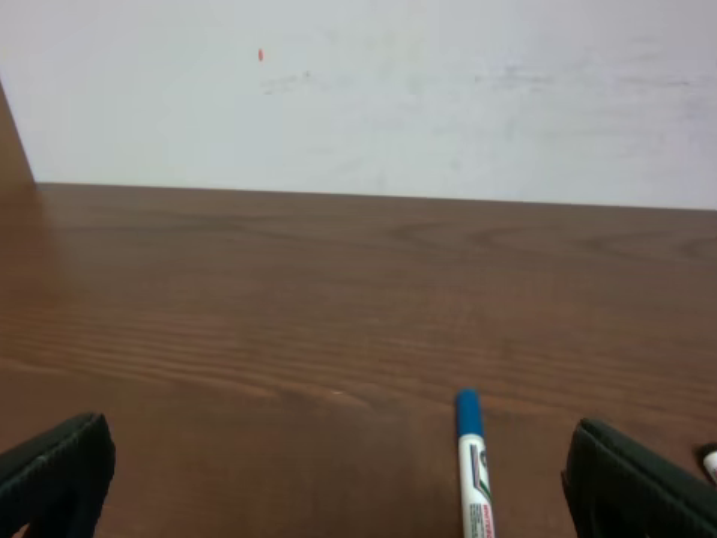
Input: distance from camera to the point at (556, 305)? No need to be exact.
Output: Estimated at 42 cm.
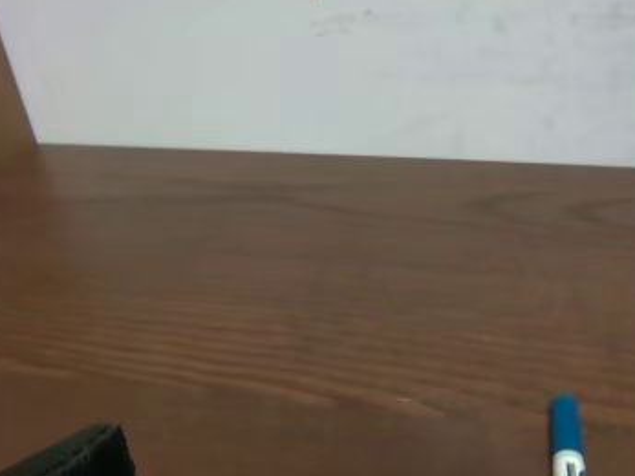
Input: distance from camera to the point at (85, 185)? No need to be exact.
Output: Estimated at 65 cm.
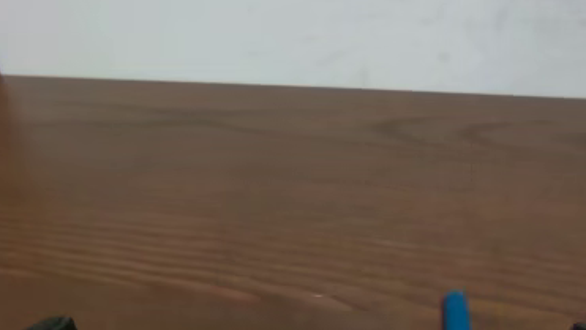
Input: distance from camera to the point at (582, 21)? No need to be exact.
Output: Estimated at 53 cm.
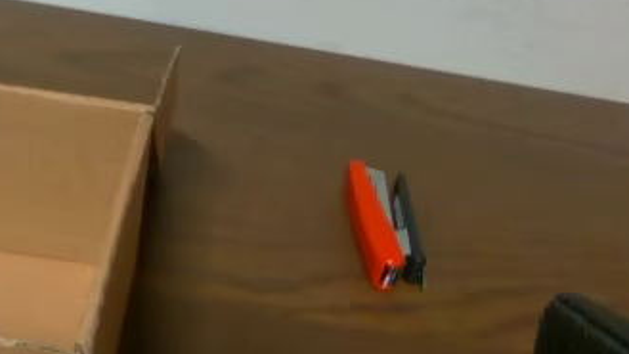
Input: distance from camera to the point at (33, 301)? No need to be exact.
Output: Estimated at 29 cm.
